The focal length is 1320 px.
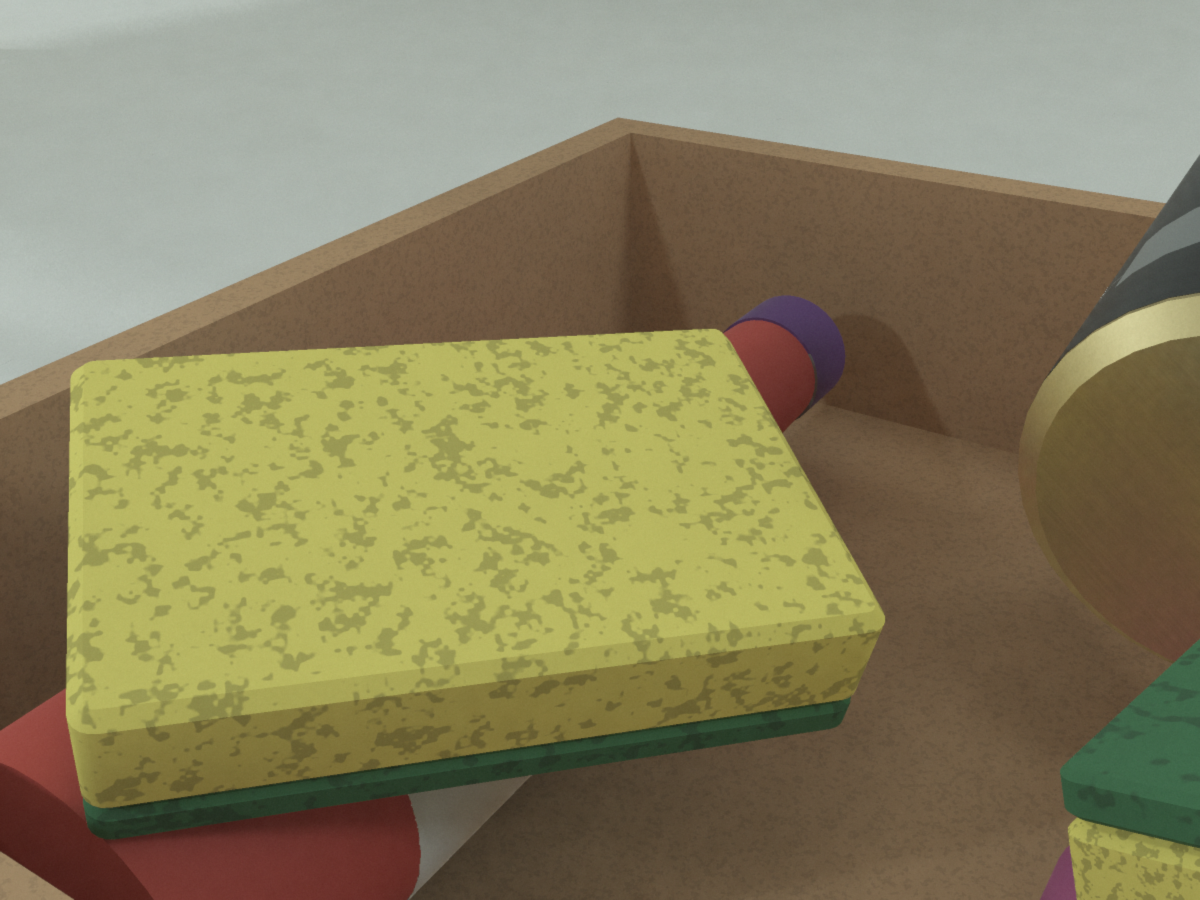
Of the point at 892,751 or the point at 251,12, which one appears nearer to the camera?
the point at 892,751

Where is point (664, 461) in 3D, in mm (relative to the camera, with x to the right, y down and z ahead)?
(10, 2, 200)

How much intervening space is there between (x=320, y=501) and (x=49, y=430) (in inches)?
3.52

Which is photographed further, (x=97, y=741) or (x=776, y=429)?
(x=776, y=429)

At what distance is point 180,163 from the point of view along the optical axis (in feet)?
2.054

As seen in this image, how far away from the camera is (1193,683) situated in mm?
153

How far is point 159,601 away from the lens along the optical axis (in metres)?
0.165

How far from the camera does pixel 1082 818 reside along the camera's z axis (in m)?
0.140

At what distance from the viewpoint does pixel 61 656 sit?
0.855ft

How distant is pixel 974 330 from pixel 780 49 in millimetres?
507

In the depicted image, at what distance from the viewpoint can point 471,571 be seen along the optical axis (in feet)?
0.581

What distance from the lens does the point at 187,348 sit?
0.878ft

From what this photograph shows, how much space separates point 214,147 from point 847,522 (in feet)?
1.432

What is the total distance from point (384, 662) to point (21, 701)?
12.7cm

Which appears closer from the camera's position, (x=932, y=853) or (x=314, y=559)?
(x=314, y=559)

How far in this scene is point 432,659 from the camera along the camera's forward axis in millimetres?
165

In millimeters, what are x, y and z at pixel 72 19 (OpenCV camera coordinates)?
(-374, -306, 936)

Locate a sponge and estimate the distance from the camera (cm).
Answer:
(436, 572), 17.6 cm
